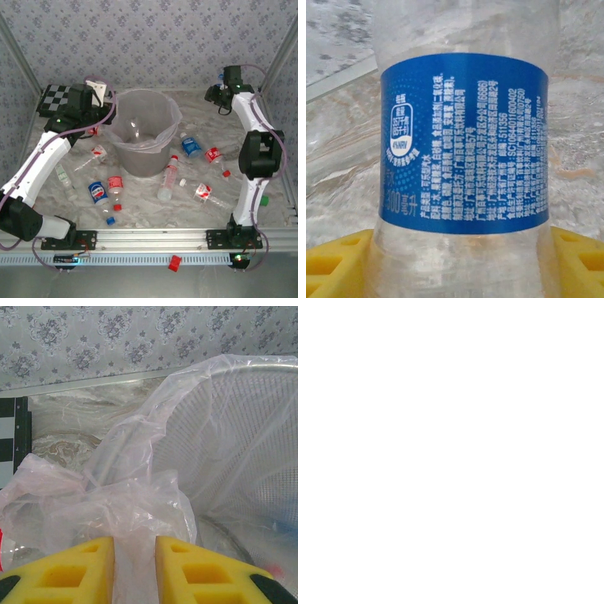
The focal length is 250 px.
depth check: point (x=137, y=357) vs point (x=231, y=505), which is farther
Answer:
point (x=137, y=357)
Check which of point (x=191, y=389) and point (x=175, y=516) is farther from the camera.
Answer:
point (x=191, y=389)
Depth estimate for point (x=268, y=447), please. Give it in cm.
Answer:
roughly 21.3cm
